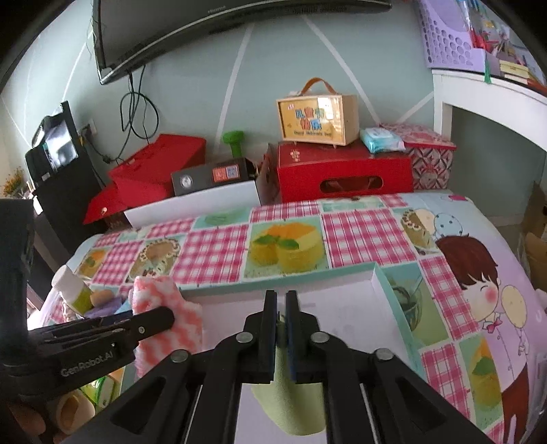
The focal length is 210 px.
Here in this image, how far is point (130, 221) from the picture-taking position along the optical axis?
51.2 centimetres

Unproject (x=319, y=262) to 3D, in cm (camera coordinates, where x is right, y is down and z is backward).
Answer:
(5.7, 2.9, -27.7)

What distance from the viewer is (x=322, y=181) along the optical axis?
0.452m

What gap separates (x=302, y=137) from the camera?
1.755 ft

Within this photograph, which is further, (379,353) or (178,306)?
(178,306)

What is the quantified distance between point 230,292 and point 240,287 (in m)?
0.015

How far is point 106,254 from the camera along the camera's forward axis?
0.394 meters

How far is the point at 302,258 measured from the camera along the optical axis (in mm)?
288

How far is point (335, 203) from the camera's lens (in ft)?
1.214

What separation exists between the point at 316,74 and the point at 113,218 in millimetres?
912

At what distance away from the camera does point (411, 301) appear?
0.203 m

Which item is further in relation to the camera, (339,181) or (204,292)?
(339,181)

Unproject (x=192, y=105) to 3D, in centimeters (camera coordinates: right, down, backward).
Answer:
(-29.1, -47.1, -57.3)

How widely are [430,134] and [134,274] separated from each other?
2.826 ft

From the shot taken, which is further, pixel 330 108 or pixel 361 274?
pixel 330 108

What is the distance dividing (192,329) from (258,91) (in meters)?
0.678

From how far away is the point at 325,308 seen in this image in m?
0.221
